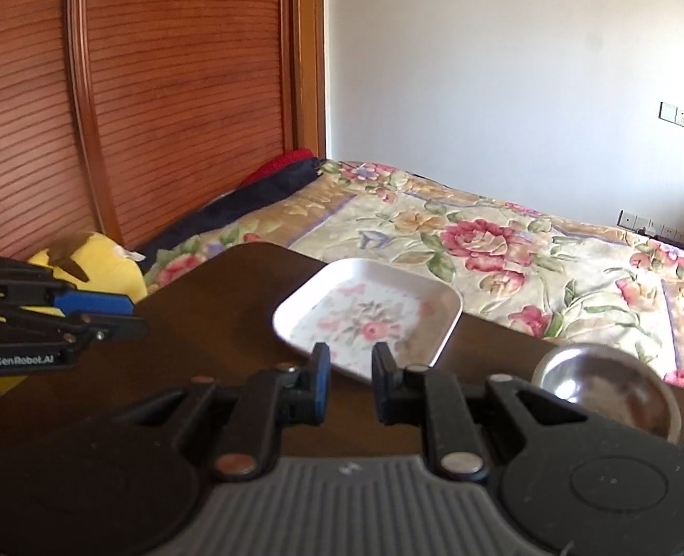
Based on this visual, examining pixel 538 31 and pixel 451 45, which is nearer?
pixel 538 31

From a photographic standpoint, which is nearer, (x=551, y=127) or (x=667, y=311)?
(x=667, y=311)

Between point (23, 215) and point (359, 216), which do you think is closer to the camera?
point (23, 215)

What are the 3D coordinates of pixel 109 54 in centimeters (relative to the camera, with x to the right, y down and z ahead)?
(-52.5, -48.9, 63.5)

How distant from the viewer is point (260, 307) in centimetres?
38.6

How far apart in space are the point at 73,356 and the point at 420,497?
7.11 inches

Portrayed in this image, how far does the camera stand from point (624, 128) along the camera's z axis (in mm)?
1366

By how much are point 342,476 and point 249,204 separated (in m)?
1.030

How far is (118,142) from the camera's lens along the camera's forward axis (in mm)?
748

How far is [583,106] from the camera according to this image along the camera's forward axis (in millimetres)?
1441

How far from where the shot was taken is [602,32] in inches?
47.20

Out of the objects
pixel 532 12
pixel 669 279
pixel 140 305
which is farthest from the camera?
pixel 532 12

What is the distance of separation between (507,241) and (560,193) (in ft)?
3.302

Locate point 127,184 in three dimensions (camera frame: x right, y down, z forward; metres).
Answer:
(-0.521, -0.220, 0.811)

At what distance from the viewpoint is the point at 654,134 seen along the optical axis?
50.63 inches

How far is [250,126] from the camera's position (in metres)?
1.101

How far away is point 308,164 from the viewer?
127.9 cm

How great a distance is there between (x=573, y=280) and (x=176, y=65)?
3.777 ft

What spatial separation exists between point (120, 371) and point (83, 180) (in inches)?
25.98

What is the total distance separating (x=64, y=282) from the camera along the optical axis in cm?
20.5

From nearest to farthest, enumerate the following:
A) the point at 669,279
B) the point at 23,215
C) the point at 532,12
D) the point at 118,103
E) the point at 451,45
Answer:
the point at 23,215
the point at 118,103
the point at 669,279
the point at 532,12
the point at 451,45

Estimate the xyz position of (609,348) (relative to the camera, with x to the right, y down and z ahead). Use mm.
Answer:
(220, 61, 259)

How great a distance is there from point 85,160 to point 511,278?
104.1cm
